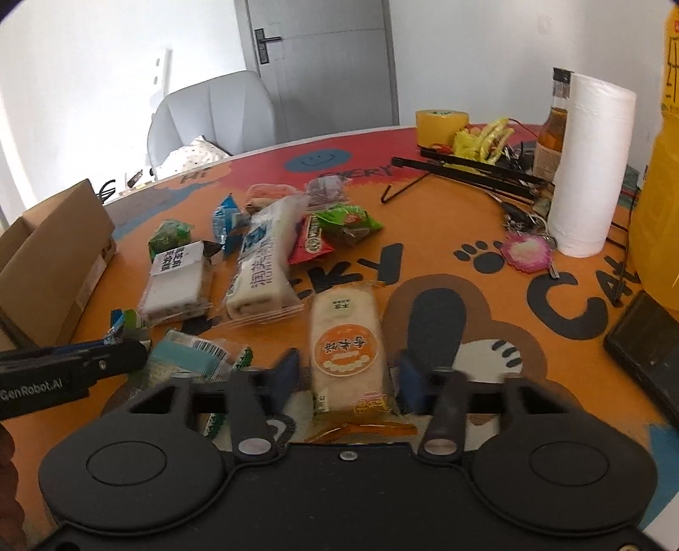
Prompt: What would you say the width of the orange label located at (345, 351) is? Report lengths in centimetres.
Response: Just about 3 cm.

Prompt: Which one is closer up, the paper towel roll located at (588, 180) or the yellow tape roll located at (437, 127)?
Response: The paper towel roll is closer.

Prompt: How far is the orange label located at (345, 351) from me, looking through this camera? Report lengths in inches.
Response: I'd say 5 in.

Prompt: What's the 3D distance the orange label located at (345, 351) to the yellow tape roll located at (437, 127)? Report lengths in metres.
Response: approx 0.38 m

